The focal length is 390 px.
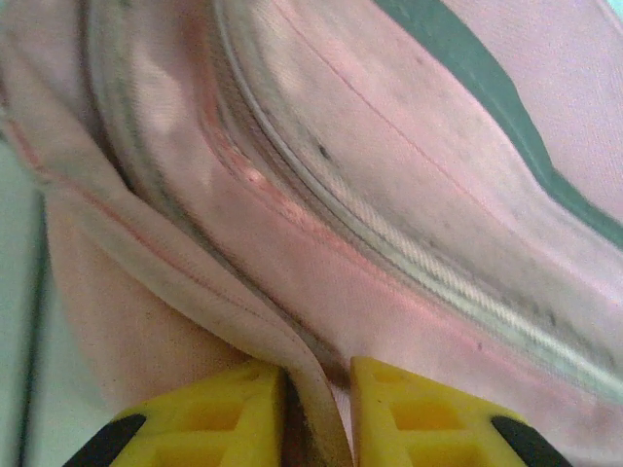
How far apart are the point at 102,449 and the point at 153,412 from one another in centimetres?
1.0

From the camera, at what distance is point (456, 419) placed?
65 mm

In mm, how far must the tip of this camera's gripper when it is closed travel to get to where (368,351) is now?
17

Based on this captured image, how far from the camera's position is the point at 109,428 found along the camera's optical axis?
0.200 ft

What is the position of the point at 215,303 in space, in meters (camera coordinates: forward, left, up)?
(0.080, 0.019, -0.014)

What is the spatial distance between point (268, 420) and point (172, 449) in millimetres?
15

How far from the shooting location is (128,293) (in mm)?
85

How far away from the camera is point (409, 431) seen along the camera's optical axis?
0.200 feet

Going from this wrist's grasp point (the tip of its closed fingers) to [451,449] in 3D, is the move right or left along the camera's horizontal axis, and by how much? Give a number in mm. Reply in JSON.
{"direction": "right", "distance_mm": 20}

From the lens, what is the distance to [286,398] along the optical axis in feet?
0.262

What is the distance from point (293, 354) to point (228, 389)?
0.014 m

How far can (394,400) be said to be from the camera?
7.1 centimetres

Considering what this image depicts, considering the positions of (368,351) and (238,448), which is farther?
(368,351)

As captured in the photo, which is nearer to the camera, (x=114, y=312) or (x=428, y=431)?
(x=428, y=431)

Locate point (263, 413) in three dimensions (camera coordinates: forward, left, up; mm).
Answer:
(65, 8, -30)

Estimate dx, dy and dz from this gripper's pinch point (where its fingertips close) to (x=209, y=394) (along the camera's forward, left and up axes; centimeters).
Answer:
(-2.2, 2.0, 0.4)

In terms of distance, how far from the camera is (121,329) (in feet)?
0.277

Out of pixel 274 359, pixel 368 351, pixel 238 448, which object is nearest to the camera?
pixel 238 448

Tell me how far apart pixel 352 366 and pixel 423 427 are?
2.0 centimetres

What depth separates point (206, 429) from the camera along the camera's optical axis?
0.222 feet

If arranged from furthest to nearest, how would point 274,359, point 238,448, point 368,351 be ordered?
point 368,351 → point 274,359 → point 238,448

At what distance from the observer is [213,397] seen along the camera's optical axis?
7.2cm

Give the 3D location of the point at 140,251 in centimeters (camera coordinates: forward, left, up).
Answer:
(7.9, 3.5, -0.3)
